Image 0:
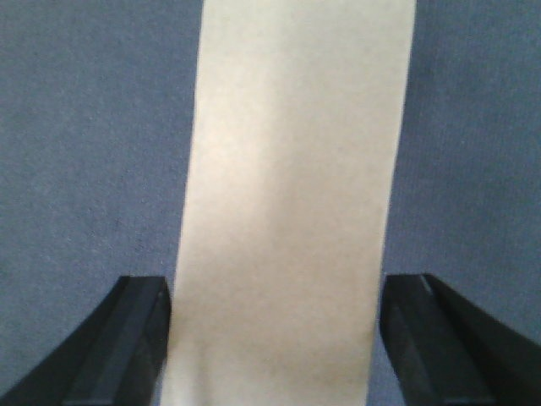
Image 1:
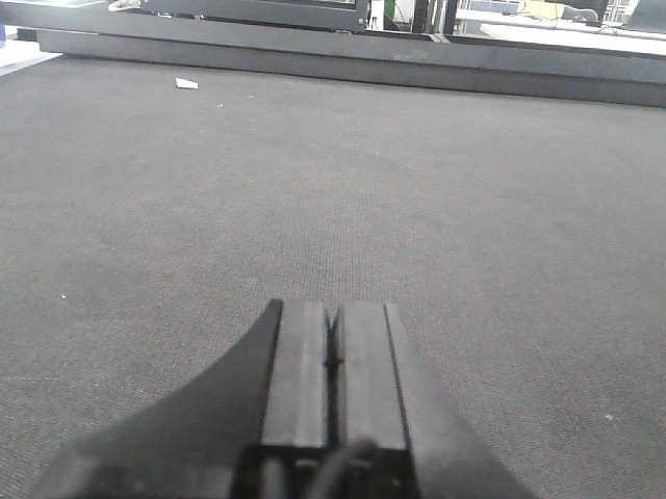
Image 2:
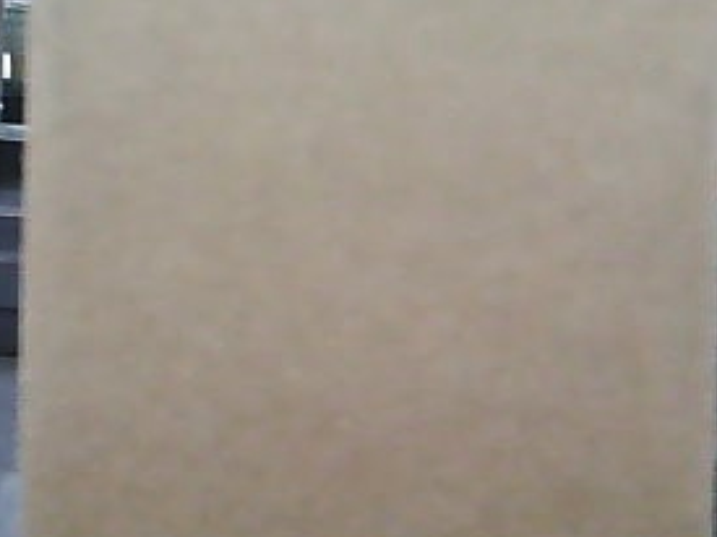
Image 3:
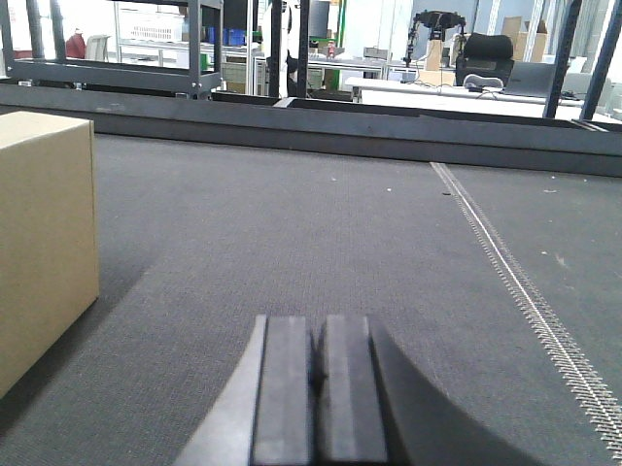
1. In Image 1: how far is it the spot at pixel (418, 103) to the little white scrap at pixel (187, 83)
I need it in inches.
Just about 14 inches.
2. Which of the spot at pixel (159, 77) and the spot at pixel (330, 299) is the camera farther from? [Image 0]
The spot at pixel (159, 77) is deeper.
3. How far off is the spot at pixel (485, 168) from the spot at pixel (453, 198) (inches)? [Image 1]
roughly 4 inches
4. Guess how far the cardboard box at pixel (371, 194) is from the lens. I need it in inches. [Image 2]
Close to 4 inches.
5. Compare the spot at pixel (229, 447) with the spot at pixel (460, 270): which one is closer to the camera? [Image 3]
Looks like the spot at pixel (229, 447).
